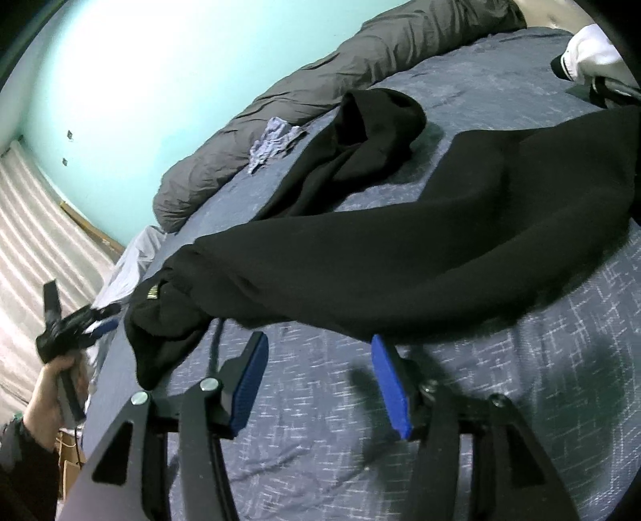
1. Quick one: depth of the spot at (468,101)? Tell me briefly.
I'd say 0.247 meters.
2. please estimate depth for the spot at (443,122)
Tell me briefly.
The depth is 0.253 meters.
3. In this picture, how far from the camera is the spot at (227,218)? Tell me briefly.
0.552 meters.
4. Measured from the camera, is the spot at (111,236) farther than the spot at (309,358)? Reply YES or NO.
YES
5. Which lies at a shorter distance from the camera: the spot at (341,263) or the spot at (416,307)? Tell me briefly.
Going with the spot at (416,307).
